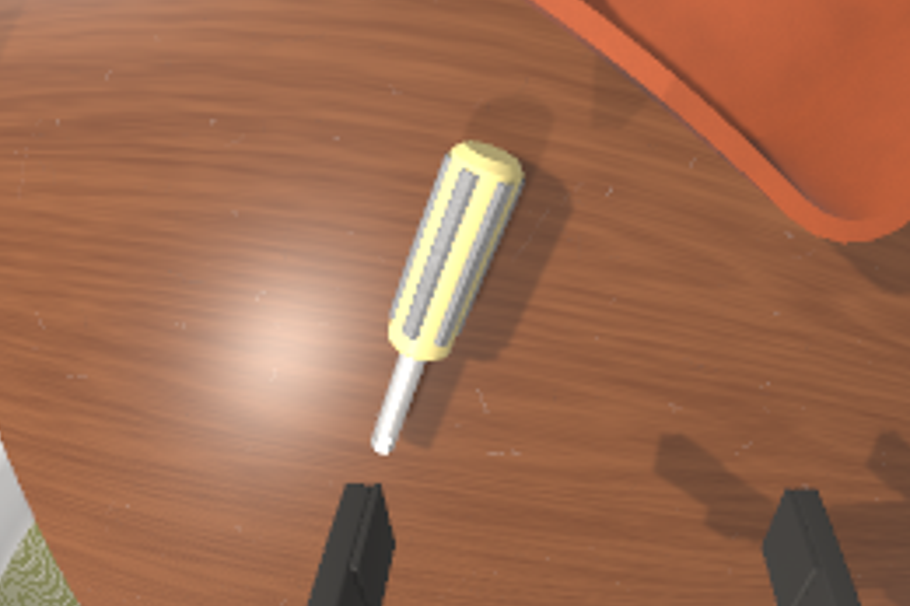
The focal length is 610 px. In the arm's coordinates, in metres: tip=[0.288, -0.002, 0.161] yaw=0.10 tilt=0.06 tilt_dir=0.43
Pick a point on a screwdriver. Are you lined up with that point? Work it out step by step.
Screwdriver: pixel (446, 267)
Spot straight below the gripper: (555, 300)
Error right in the picture ~ -0.037 m
Error up in the picture ~ 0.025 m
Picture right, in the arm's axes = (cos(yaw), sin(yaw)) = (cos(0.10), sin(0.10)) = (0.995, 0.100)
Picture up, in the arm's axes = (-sin(yaw), cos(yaw)) = (-0.100, 0.995)
Move = error right * picture right + error up * picture up = -0.037 * (0.995, 0.100) + 0.025 * (-0.100, 0.995) = (-0.039, 0.021) m
New position = tip + move = (0.288, -0.002) + (-0.039, 0.021) = (0.249, 0.019) m
Length of the move = sqrt((-0.039)**2 + 0.021**2) = 0.044 m
Lined up (within 0.02 m)? 0.044 >= 0.02, so no
